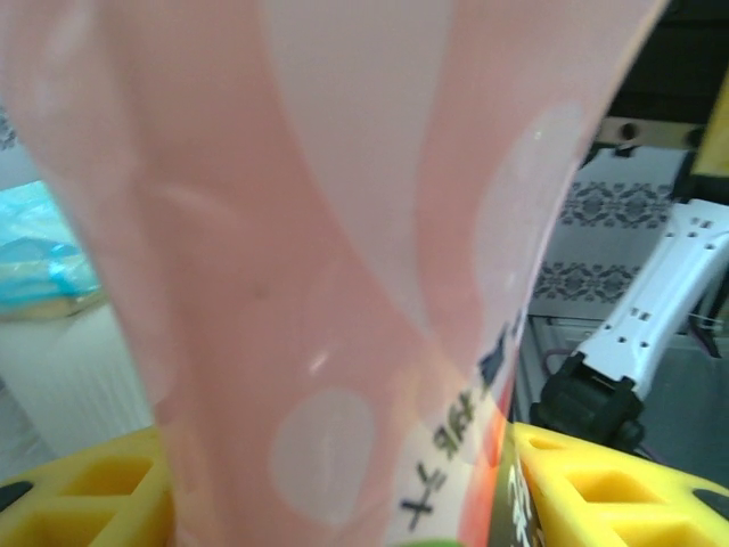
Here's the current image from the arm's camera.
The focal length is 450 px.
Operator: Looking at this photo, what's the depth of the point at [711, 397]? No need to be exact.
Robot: 595 millimeters.
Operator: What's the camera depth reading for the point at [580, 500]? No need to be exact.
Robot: 61 millimeters from the camera.
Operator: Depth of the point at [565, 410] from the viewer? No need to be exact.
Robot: Looks like 424 millimeters.
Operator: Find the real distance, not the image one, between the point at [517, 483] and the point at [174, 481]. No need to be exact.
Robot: Approximately 52 millimeters.
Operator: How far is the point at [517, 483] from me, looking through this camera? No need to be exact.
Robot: Maybe 69 millimeters.
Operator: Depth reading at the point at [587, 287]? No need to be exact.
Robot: Its depth is about 720 millimeters.
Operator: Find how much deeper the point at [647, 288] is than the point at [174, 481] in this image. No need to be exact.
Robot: The point at [647, 288] sits 352 millimeters further back.
